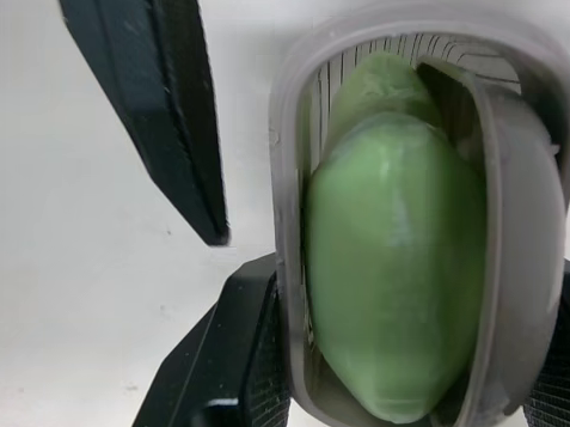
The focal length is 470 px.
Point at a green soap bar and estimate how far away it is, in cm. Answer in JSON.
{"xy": [394, 214], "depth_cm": 5.8}
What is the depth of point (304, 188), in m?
0.071
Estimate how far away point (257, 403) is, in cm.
6.1
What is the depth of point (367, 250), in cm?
6.0
